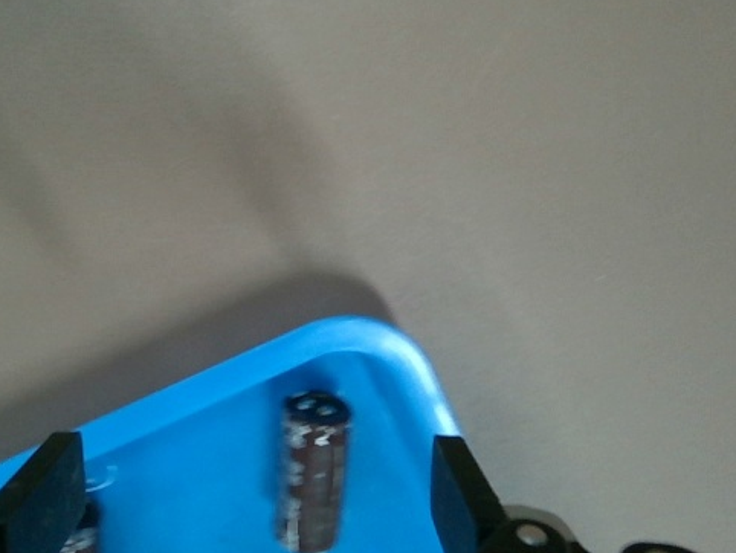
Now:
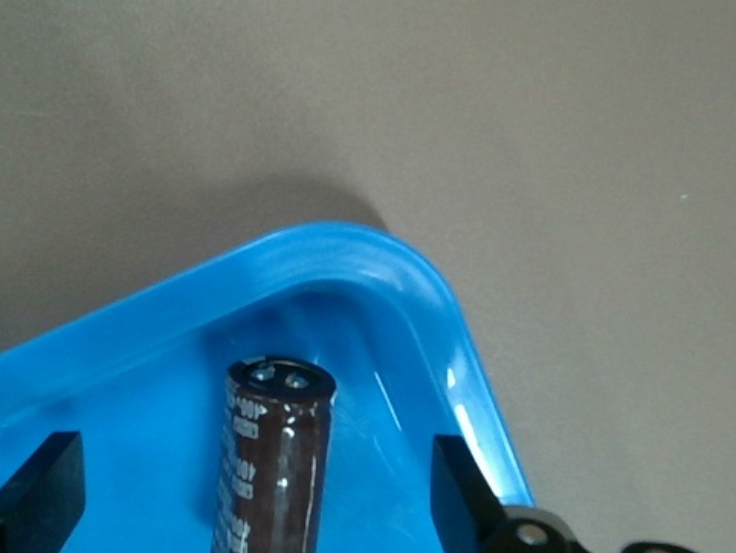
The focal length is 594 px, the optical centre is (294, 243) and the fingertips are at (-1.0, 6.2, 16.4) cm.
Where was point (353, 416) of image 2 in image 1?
[368, 430]
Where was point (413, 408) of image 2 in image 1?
[408, 428]
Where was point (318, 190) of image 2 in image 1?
[343, 284]
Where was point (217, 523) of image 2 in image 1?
[276, 500]
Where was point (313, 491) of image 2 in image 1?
[341, 479]
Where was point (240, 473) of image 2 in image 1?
[291, 470]
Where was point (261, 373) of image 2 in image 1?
[304, 404]
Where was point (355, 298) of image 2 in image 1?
[365, 360]
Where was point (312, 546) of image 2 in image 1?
[340, 513]
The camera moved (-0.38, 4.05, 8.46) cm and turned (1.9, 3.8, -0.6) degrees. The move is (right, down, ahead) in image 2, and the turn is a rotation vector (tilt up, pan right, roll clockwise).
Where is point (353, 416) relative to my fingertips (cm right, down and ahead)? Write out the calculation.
Match in image 1: (368, 430)
Lens distortion: small
Corrected for the turn = (368, 430) rotated by (-1.9, -3.8, 0.6) degrees = (327, 451)
Parallax in y = 451 - 416 = 35 px
Pixels from centre = 451 - 243 = 208 px
Depth = (focal length * move down - pixels from centre * move ahead) / parallax = (594 * 4.05 - 208 * 8.46) / 35 = (2405.7 - 1759.68) / 35 = 646.02 / 35 = 18.5 cm
Right of the camera = (x - centre x) * depth / focal length = (353 - 294) * 18.5 / 594 = 1.8 cm
Down from the camera = (y - centre y) * depth / focal length = (416 - 243) * 18.5 / 594 = 5.4 cm
From the fingertips = (right, down, depth) - fingertips = (1.8, 5.4, 18.5) - (-1.0, 6.2, 16.4) = (2.8, -0.8, 2.1) cm
Is that point where the fingertips would close? no
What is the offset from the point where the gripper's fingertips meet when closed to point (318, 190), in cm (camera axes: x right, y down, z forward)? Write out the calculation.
Match in image 1: (343, 284)
Lens distortion: small
Corrected for the turn = (343, 284) rotated by (-1.9, -3.8, 0.6) degrees = (303, 304)
Parallax in y = 304 - 190 = 114 px
Pixels from centre = 304 - 243 = 61 px
Depth = (focal length * move down - pixels from centre * move ahead) / parallax = (594 * 4.05 - 61 * 8.46) / 114 = (2405.7 - 516.06) / 114 = 1889.64 / 114 = 16.6 cm
Right of the camera = (x - centre x) * depth / focal length = (318 - 294) * 16.6 / 594 = 0.7 cm
Down from the camera = (y - centre y) * depth / focal length = (190 - 243) * 16.6 / 594 = -1.5 cm
From the fingertips = (right, down, depth) - fingertips = (0.7, -1.5, 16.6) - (-1.0, 6.2, 16.4) = (1.7, -7.7, 0.2) cm
Is that point where the fingertips would close? no
